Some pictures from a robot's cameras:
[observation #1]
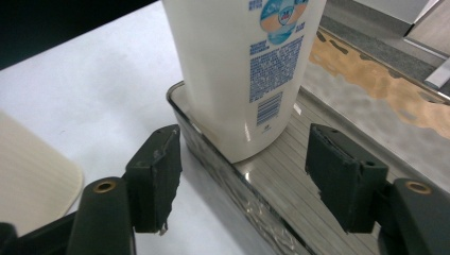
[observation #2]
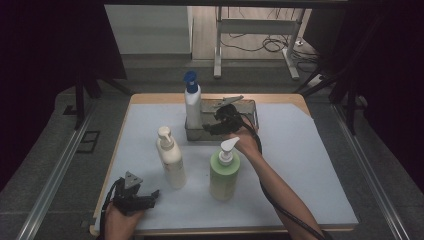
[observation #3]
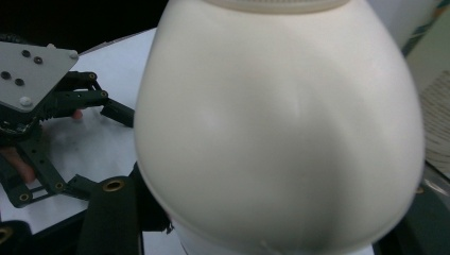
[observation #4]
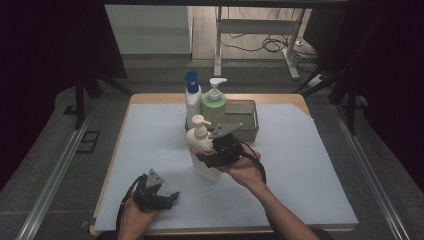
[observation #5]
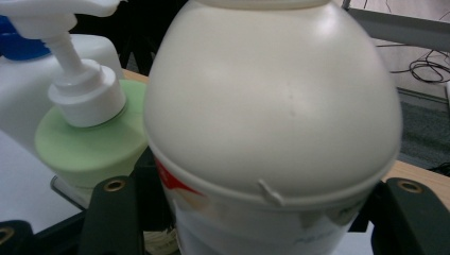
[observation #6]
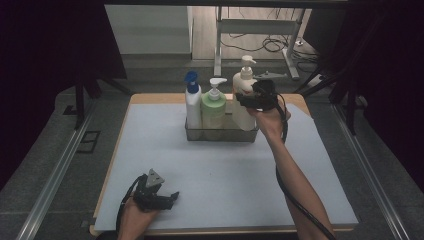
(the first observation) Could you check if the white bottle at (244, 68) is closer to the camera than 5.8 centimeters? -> nope
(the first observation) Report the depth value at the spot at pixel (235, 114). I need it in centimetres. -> approximately 15.4 centimeters
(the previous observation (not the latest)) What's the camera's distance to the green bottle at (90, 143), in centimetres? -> approximately 12.7 centimeters
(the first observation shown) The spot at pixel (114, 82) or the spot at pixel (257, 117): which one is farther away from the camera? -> the spot at pixel (114, 82)
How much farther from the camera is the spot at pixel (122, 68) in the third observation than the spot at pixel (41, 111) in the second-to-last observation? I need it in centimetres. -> 17.3 centimeters
